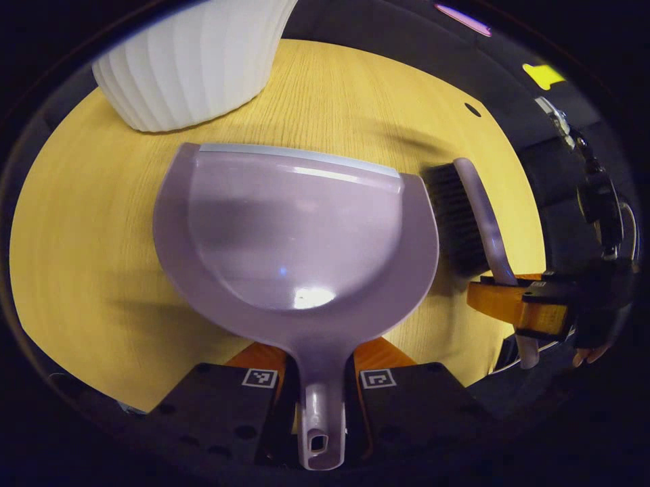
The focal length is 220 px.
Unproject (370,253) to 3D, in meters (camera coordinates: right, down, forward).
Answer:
(0.033, 0.008, 0.156)

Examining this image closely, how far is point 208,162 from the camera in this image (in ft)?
0.433

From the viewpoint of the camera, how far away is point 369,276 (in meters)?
0.151

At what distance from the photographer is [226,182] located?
136 mm

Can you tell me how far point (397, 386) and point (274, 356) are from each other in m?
0.063

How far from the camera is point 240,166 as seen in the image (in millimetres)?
138

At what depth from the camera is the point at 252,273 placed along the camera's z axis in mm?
133

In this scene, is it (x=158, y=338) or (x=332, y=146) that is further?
(x=332, y=146)

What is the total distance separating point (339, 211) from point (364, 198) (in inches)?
0.98

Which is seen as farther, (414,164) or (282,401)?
(414,164)

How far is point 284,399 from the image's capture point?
6.5 centimetres

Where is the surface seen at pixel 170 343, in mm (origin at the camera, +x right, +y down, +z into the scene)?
(-113, 83, 113)

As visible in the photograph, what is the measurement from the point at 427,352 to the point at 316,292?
5.56 inches

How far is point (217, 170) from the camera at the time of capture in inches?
5.29

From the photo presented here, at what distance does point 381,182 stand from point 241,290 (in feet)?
0.459

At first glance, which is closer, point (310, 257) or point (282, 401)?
point (282, 401)

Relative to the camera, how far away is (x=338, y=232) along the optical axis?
0.505 ft
